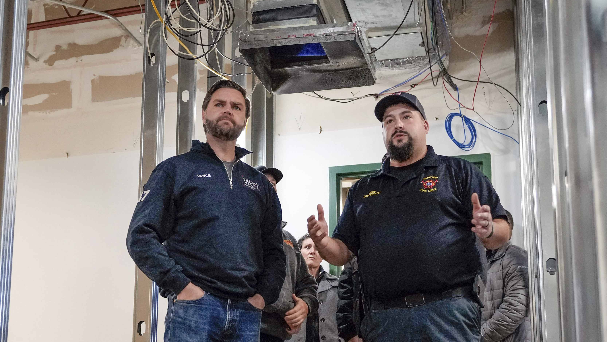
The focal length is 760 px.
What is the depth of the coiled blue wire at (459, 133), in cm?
479.7
